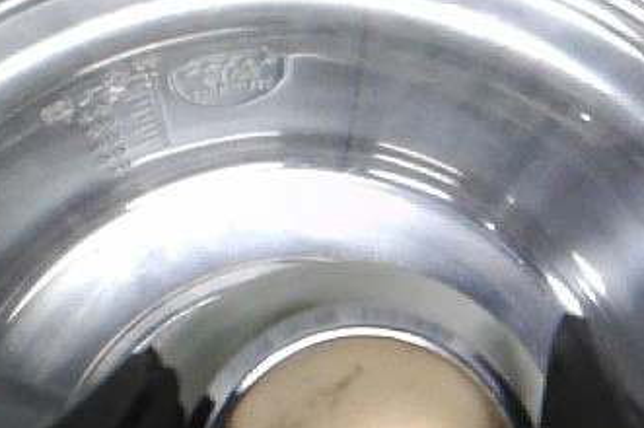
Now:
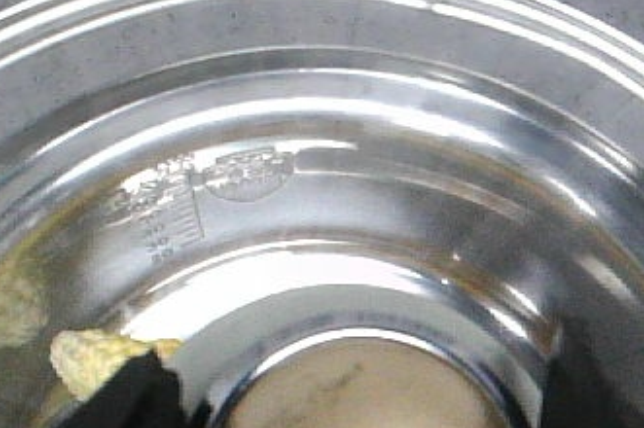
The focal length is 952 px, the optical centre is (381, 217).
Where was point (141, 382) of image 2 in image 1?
on the gripper
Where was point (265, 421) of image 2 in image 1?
moved
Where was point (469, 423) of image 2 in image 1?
moved
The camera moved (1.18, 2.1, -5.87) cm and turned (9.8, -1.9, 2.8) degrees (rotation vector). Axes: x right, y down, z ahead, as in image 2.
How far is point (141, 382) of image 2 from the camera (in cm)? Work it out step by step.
Match in image 1: it moves with the camera, so can't triangulate
Depth ~ 10.5 cm
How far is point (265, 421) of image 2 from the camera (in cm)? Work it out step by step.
Match in image 1: it moved, so can't triangulate
Depth ~ 10.9 cm
